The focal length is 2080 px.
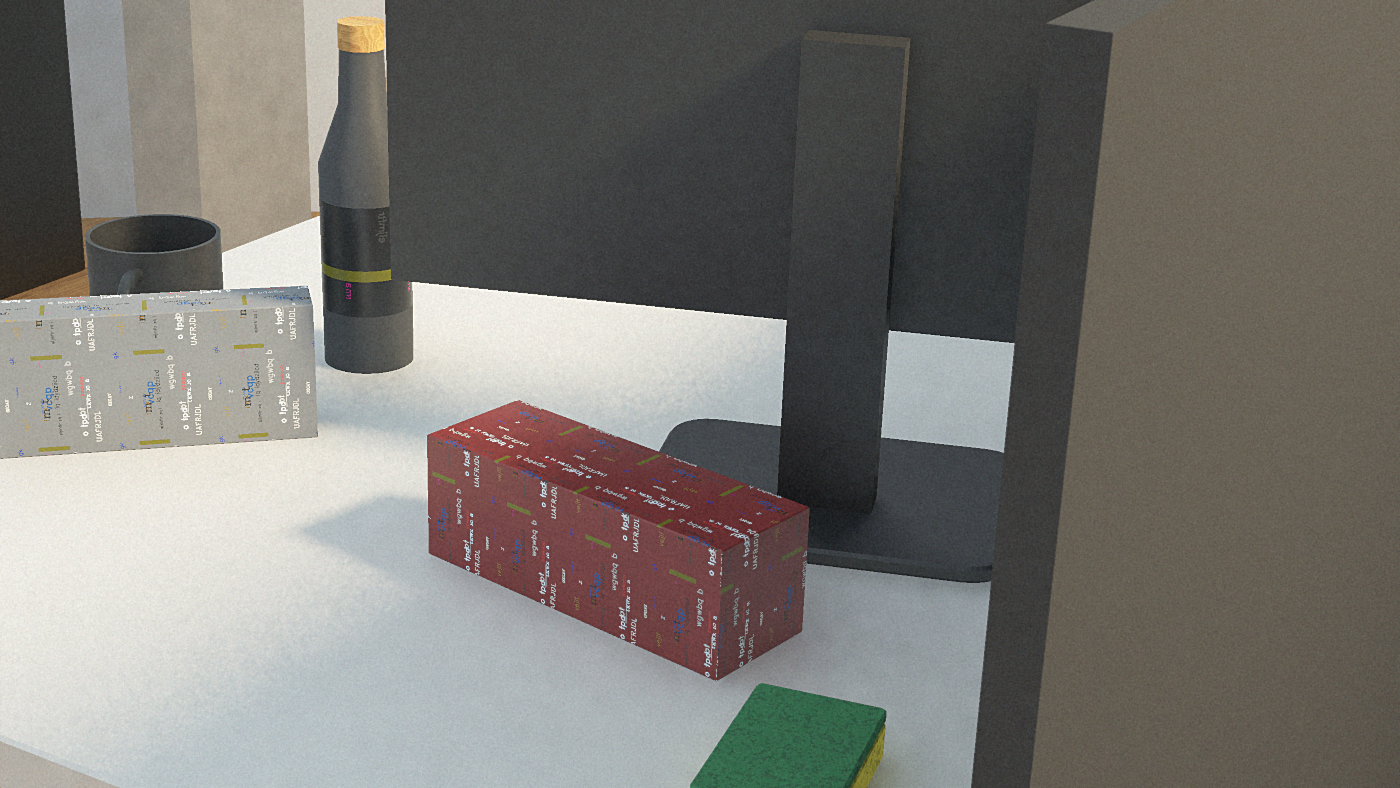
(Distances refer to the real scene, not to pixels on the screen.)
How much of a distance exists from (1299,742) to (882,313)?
1.110 feet

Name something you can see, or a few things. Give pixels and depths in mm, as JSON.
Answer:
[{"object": "bottle", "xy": [360, 216], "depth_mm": 1347}]

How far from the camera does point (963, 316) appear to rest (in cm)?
116.2

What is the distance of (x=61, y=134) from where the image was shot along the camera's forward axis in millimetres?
3775

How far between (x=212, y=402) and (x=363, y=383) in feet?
0.441

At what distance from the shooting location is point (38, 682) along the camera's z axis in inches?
39.43

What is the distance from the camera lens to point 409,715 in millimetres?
985

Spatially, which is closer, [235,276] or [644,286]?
[644,286]

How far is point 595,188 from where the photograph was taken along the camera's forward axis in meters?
1.178

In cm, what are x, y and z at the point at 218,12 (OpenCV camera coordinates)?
(-82.8, -65.6, 357.1)

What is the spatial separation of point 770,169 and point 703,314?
14.74 inches

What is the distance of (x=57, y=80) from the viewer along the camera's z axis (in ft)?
12.265

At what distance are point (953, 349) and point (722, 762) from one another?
61.8 cm

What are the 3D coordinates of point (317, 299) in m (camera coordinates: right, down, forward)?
(-0.280, -0.069, 1.521)

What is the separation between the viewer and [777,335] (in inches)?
58.45

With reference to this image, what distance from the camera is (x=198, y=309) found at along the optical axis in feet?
4.064

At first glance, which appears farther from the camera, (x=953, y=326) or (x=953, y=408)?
(x=953, y=408)

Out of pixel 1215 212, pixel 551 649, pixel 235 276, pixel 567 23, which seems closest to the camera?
pixel 1215 212
